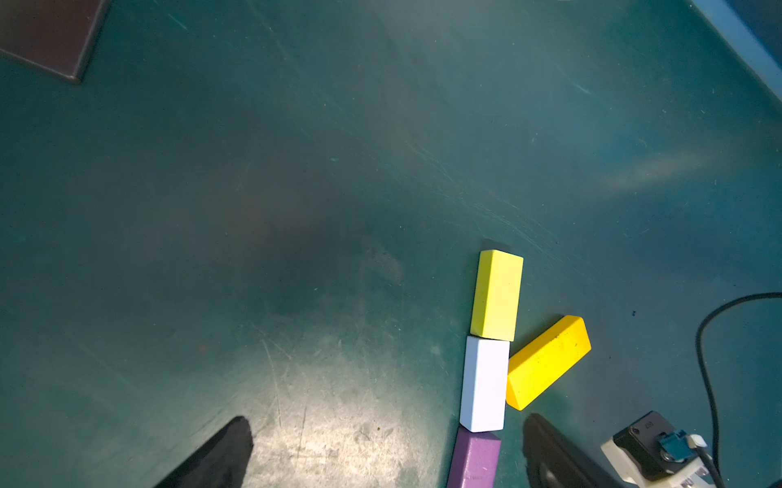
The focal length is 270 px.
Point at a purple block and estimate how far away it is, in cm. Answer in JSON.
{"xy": [476, 449], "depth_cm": 18.7}
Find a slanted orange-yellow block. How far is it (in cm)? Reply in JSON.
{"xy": [555, 351], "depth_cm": 21.9}
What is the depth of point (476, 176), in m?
0.21
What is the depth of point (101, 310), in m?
0.13
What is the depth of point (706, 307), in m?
0.33
